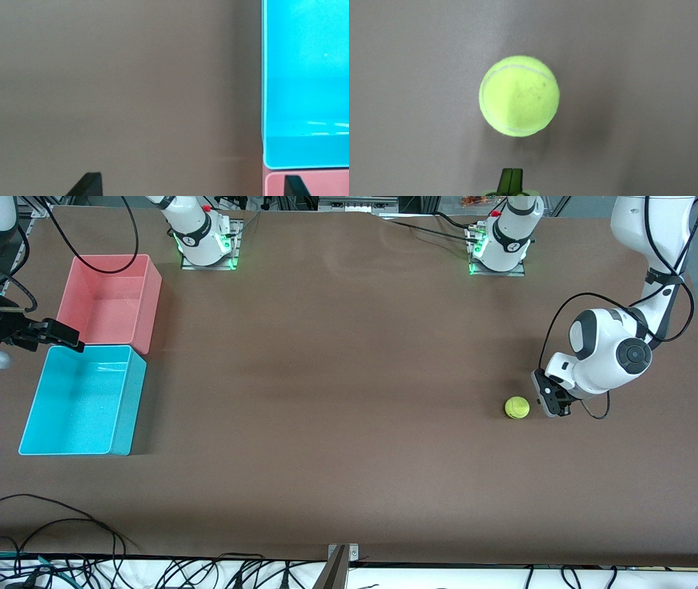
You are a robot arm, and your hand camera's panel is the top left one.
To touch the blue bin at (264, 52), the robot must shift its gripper 8.4 centimetres to the right, 5.0 centimetres up and 30.1 centimetres forward.
